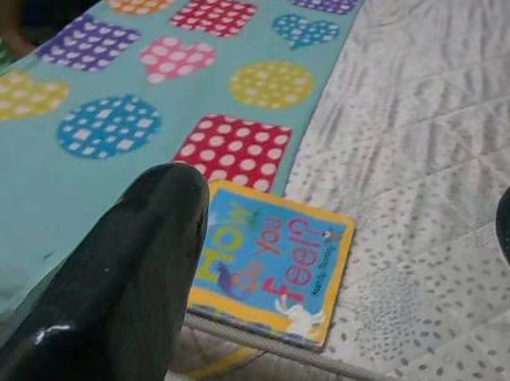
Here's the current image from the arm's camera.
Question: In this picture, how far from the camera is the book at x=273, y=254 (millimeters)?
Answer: Around 517 mm.

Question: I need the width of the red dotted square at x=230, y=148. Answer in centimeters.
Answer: Around 13.1 cm.

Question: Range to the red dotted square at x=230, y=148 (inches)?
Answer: Around 25.1 in.

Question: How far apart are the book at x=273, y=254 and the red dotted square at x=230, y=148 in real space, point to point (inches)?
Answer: Around 7.3 in.

